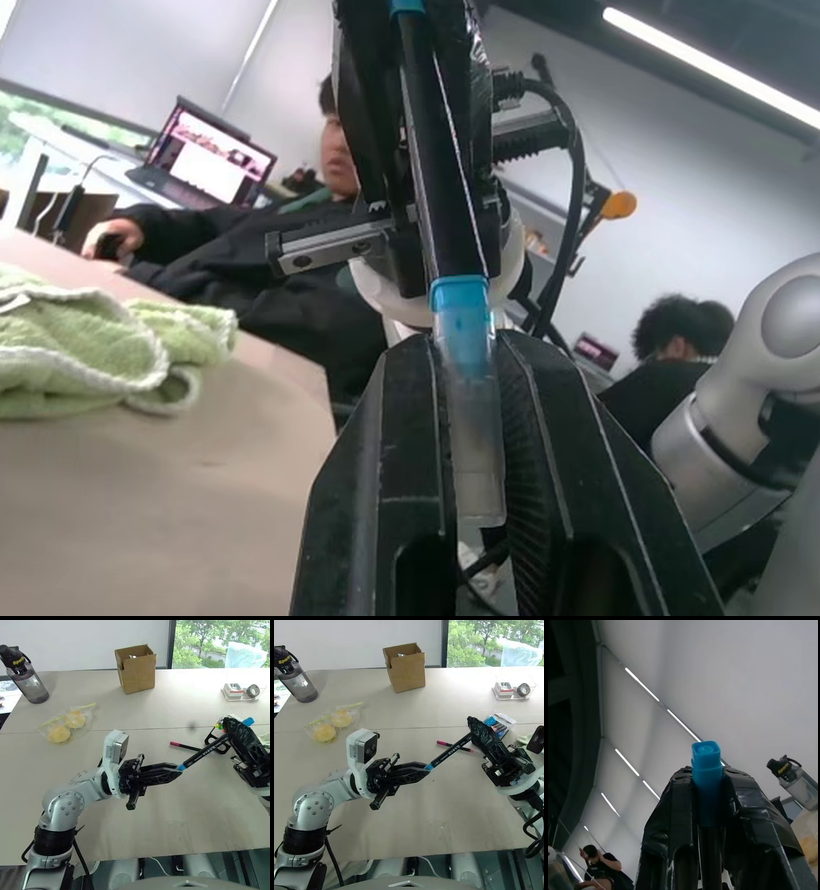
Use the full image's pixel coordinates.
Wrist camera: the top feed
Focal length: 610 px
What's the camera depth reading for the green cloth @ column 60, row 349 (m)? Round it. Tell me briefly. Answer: Looks like 0.36 m.
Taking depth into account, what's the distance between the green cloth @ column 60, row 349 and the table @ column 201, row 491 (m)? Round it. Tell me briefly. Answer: About 0.12 m.
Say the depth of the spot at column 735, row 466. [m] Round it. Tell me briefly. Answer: Looks like 0.30 m.
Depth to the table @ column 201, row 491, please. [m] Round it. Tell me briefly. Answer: I'd estimate 0.36 m.
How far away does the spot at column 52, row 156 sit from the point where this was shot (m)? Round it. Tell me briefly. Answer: The depth is 1.31 m.
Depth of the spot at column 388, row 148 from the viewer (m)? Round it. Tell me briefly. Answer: Roughly 0.16 m from the viewpoint.
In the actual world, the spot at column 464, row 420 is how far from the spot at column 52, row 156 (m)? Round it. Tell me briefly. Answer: 1.50 m or so.
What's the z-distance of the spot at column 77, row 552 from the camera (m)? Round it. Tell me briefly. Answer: About 0.27 m from the camera.
